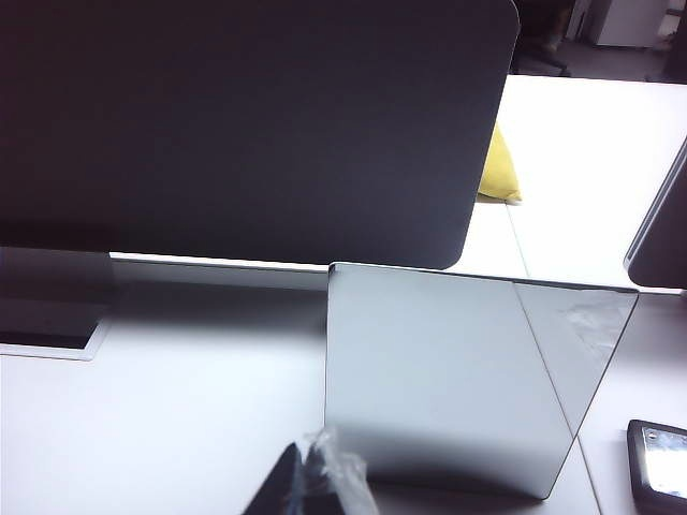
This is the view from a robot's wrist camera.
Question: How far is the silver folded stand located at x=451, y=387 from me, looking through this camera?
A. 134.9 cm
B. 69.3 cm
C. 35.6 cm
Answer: C. 35.6 cm

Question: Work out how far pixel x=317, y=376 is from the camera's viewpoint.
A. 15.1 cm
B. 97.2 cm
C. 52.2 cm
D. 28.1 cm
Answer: C. 52.2 cm

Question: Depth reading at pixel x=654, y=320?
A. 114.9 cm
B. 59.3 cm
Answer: B. 59.3 cm

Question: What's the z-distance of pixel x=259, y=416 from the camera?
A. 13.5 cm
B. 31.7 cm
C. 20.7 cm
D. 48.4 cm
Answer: D. 48.4 cm

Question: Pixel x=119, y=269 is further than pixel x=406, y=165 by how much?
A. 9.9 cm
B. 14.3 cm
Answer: B. 14.3 cm

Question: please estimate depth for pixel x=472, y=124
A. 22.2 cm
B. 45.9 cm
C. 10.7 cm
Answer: B. 45.9 cm

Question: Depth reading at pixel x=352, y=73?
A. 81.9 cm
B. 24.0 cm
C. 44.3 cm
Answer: C. 44.3 cm

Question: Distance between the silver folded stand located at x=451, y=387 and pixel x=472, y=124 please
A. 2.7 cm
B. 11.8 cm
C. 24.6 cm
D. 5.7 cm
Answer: C. 24.6 cm

